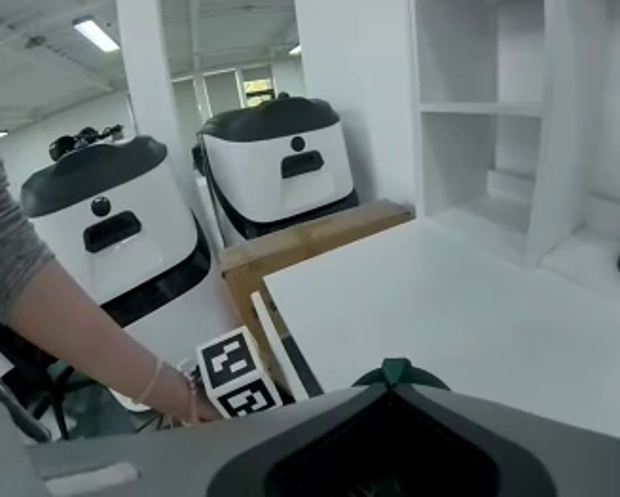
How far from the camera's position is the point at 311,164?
105.8cm

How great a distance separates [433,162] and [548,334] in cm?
40.8

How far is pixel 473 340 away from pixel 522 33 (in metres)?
0.637

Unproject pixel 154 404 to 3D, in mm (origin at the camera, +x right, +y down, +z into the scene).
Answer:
(-175, 164, 288)

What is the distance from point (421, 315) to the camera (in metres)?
0.362

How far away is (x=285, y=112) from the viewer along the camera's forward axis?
0.984 metres

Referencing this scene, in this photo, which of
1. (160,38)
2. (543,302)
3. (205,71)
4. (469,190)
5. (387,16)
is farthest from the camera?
(205,71)

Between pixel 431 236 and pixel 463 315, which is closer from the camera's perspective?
pixel 463 315

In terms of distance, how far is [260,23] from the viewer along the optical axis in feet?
12.341

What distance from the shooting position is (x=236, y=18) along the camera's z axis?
3480 millimetres

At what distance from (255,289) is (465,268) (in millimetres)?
582

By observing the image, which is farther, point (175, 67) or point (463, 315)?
point (175, 67)

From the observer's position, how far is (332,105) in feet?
4.548

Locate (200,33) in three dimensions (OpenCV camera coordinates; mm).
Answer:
(-1731, -2978, 3598)

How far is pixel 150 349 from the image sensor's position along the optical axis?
916mm

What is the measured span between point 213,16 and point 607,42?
174.65 inches

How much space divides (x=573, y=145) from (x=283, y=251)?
2.357ft

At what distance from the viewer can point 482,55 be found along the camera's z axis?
48.0cm

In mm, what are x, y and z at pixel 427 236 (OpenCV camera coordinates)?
(233, -25, 542)

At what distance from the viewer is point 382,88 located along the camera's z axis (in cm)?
95.4

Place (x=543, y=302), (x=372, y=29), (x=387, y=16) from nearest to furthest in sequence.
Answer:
(x=543, y=302)
(x=387, y=16)
(x=372, y=29)

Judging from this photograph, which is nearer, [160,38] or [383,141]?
[383,141]

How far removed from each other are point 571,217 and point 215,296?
1062 millimetres
